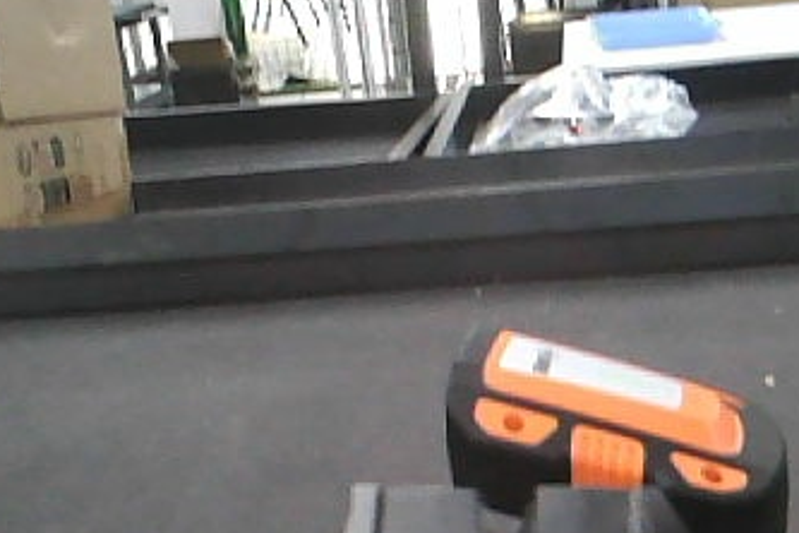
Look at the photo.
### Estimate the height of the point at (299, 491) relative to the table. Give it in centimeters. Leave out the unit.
0.0

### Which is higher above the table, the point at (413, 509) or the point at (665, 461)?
point at (413, 509)

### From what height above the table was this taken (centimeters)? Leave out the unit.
33.6

